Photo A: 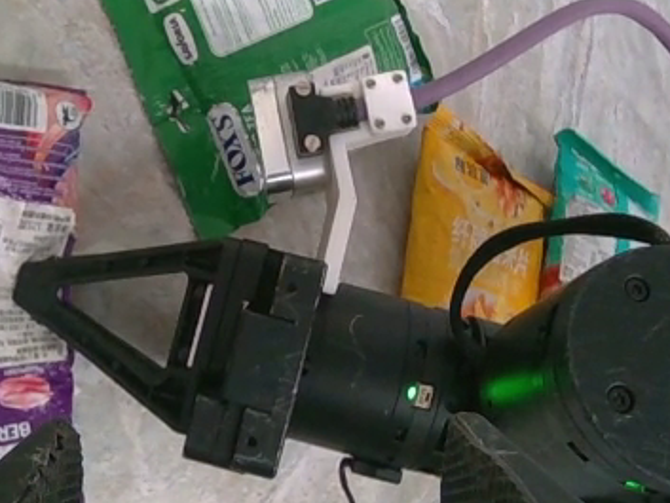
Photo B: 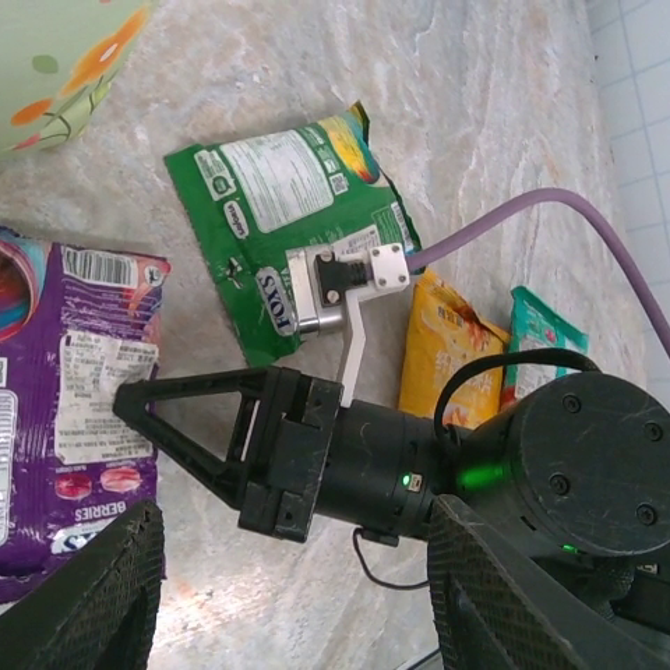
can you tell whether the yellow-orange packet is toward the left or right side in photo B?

Right

